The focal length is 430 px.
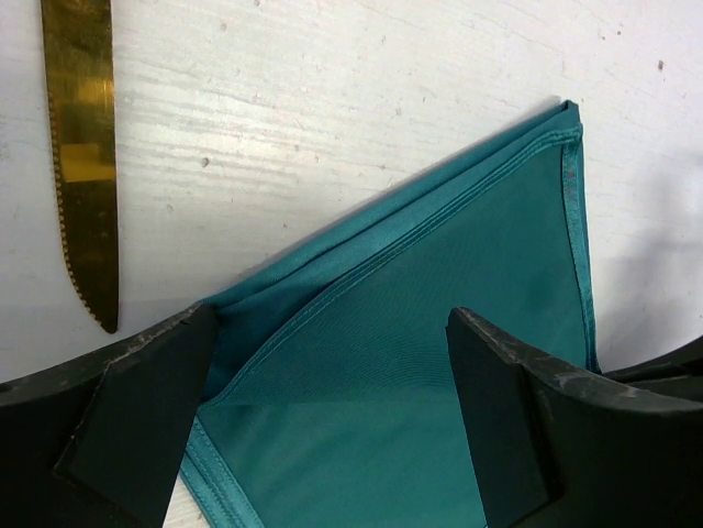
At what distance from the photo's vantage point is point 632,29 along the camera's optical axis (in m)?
0.246

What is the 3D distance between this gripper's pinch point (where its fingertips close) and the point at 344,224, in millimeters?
42

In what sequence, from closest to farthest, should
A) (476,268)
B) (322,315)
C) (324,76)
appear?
1. (324,76)
2. (322,315)
3. (476,268)

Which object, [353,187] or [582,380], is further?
[353,187]

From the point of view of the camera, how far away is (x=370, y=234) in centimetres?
18.1

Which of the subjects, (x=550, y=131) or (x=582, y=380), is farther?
(x=550, y=131)

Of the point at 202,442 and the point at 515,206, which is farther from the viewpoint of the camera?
the point at 515,206

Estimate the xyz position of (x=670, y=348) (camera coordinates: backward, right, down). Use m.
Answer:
(-0.390, 0.300, 0.073)

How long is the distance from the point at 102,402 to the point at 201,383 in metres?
0.058

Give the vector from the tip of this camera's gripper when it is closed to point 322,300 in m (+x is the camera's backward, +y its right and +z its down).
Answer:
(-0.026, -0.003, -0.004)

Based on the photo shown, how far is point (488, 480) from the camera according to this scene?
0.354 ft

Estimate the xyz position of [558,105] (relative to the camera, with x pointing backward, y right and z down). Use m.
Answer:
(-0.227, 0.114, -0.087)

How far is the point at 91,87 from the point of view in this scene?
119mm

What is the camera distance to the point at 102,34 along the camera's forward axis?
0.117m

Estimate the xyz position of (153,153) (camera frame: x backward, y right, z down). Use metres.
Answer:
(-0.132, -0.059, -0.035)

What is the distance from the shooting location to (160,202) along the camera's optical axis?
0.137 m

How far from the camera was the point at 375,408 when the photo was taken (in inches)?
8.17

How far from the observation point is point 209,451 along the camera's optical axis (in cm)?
16.6

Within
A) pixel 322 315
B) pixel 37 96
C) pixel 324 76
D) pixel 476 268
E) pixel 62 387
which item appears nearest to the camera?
pixel 62 387

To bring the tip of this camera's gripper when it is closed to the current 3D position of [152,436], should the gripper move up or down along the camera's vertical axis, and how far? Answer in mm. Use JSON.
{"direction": "down", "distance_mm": 25}

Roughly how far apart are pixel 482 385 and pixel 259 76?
119 millimetres

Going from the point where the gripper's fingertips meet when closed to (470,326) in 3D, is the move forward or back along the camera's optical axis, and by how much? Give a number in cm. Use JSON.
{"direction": "back", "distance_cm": 2.7}

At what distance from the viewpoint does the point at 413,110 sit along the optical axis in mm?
179

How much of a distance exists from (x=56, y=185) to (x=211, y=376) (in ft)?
0.263

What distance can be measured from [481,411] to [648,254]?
291mm

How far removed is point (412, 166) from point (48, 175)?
0.132 meters
